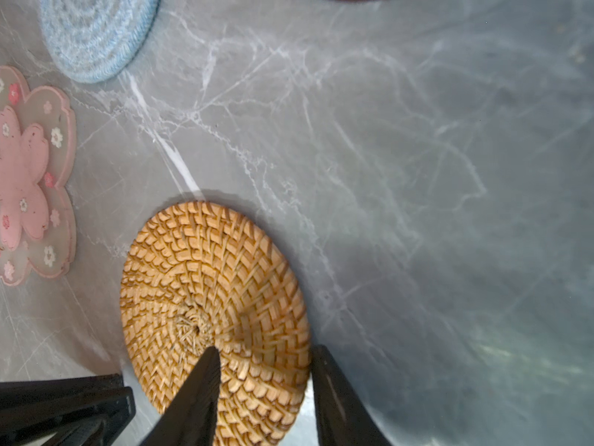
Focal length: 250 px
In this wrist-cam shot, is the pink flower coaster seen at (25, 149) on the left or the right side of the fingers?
left
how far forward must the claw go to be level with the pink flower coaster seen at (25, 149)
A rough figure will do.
approximately 12 centimeters
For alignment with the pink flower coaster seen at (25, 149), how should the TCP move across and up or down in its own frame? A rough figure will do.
18 centimeters to the left; 5 centimeters up
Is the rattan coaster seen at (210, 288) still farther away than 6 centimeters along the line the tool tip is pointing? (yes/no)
no
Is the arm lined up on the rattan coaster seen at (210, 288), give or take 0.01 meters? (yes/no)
no
